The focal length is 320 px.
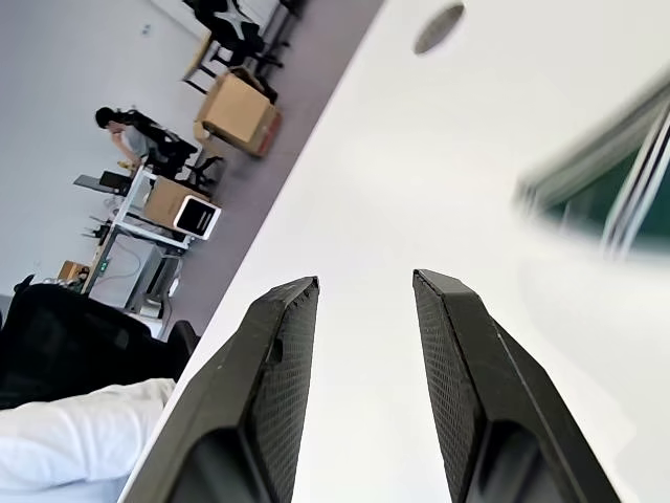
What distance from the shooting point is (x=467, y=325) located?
0.07 m

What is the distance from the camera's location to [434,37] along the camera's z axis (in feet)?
1.08

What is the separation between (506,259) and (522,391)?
142 millimetres

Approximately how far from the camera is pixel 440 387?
0.07 m

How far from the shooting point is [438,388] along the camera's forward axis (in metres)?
0.07

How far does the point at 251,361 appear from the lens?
61 mm

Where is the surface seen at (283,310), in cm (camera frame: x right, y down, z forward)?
(-1.4, 0.9, 7.1)

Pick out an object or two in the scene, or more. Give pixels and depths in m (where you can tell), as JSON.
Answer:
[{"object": "cardboard box", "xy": [239, 114]}, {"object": "round grey disc", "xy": [439, 27], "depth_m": 0.330}]

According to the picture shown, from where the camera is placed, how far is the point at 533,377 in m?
0.06

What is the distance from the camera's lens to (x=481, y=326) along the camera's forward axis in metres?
0.07

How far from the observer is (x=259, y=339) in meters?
0.07

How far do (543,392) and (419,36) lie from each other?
40.8 centimetres

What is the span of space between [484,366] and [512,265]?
0.455 ft

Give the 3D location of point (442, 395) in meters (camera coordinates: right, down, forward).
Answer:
(0.021, 0.028, 0.071)
